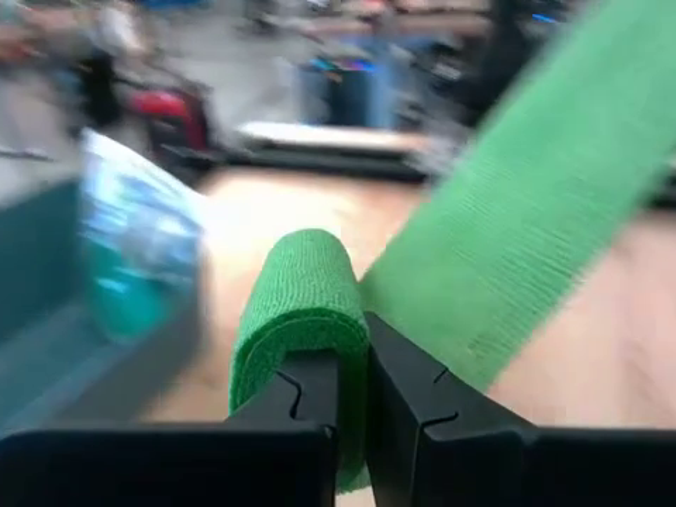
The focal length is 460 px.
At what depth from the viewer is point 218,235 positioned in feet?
1.72

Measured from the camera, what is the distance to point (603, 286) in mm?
424

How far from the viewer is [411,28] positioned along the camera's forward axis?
73.90 inches

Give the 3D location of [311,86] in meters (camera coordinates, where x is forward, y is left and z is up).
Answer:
(2.385, 0.142, 0.871)

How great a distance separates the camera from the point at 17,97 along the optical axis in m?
3.11

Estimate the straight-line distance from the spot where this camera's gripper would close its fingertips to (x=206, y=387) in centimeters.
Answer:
26.5

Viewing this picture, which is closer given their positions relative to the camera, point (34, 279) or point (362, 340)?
point (362, 340)

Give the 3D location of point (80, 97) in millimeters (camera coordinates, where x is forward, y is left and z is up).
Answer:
(3114, 1845, 1117)

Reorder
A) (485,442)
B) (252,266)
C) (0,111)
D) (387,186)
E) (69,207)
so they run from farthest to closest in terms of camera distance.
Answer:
(0,111), (387,186), (252,266), (69,207), (485,442)

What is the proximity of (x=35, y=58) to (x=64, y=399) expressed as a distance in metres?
3.60

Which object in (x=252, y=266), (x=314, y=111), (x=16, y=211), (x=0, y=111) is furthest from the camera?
(x=0, y=111)

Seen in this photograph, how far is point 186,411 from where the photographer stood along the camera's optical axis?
322 millimetres

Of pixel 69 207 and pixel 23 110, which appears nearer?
pixel 69 207

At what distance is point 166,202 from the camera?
31.6 cm

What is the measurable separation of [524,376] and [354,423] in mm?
296

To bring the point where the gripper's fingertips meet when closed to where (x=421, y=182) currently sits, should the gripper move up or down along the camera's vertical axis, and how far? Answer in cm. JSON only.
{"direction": "up", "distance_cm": 11.1}

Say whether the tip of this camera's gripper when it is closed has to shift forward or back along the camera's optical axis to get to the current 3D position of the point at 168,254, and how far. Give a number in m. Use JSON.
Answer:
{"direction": "forward", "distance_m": 0.204}

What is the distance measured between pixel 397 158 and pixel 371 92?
5.565 feet

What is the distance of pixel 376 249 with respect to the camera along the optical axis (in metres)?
0.49

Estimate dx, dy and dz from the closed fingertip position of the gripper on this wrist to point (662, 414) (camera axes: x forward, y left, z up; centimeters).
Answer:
(20.4, -21.1, -8.6)

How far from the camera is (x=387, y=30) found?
191.2 cm

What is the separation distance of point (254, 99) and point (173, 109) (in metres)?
1.14

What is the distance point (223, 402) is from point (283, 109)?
3146 mm

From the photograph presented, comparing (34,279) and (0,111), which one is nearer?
(34,279)

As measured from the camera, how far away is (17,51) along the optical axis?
2.87 metres

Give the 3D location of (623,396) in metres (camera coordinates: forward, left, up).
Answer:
(0.327, -0.194, -0.098)

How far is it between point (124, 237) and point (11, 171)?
317.6 cm
